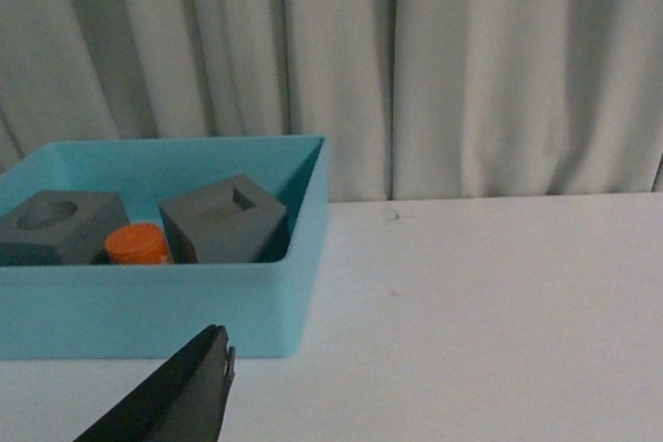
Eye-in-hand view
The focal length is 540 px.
| lateral correction for the slotted cube at (229, 221) | Left |
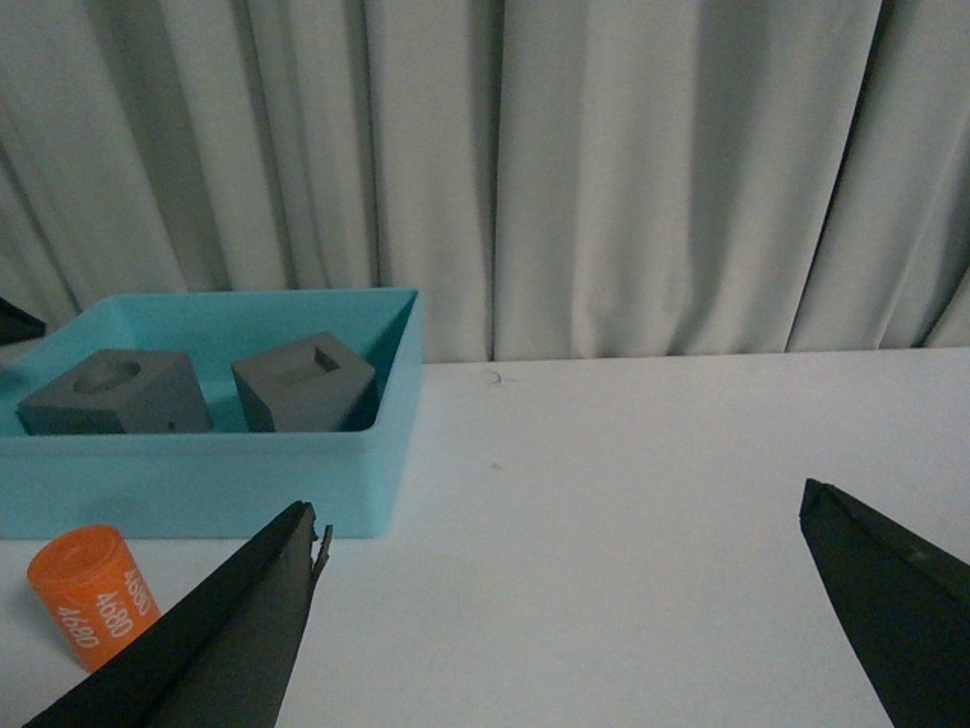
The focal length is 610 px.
| lateral correction for the orange cylinder | Left |
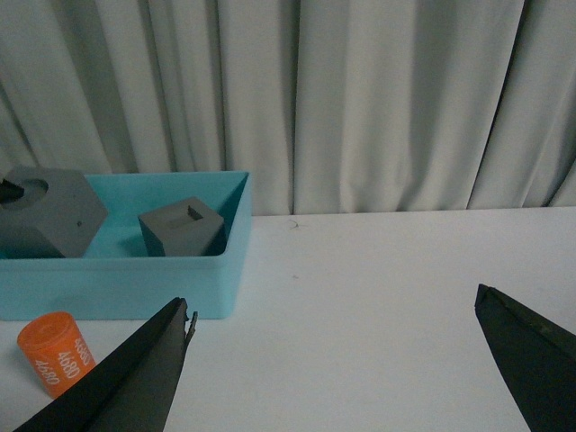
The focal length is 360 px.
| lateral correction for the orange cylinder | Left |
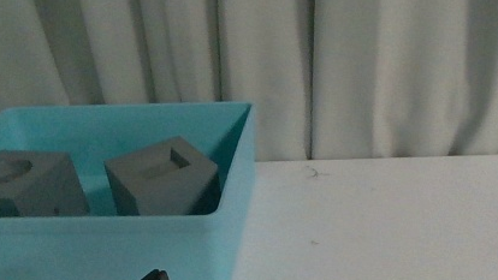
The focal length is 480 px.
| lateral correction for the blue box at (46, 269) | Left |
